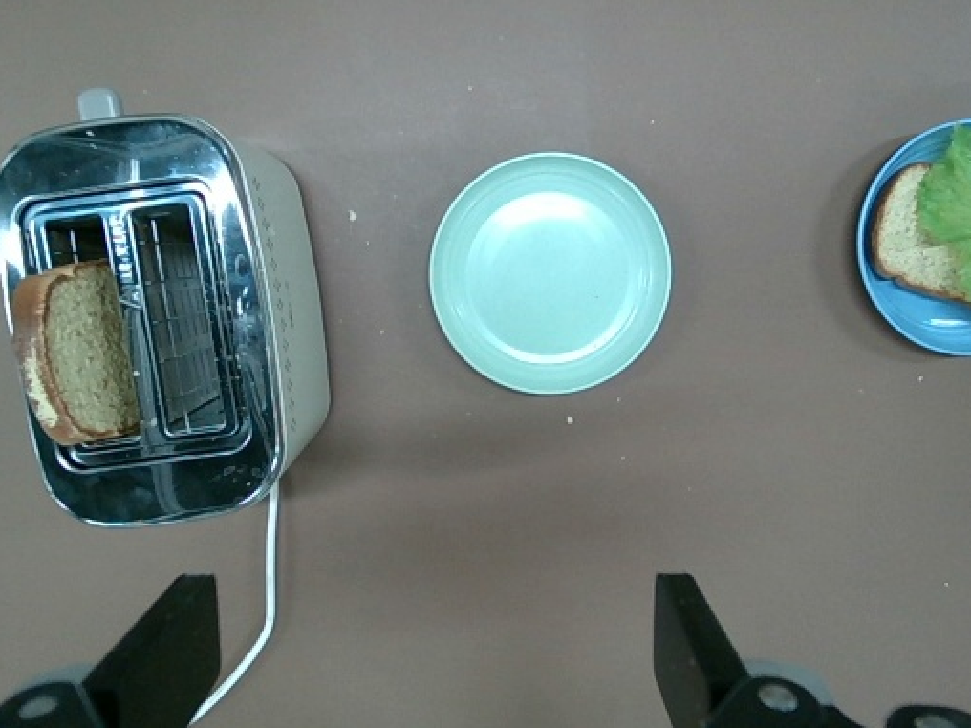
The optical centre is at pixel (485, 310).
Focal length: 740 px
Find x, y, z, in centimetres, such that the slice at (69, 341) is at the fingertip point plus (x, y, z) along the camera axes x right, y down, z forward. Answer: -22.6, -4.5, 25.3
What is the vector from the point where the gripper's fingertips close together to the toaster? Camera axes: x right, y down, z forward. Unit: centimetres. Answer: -16.2, -11.8, 27.1
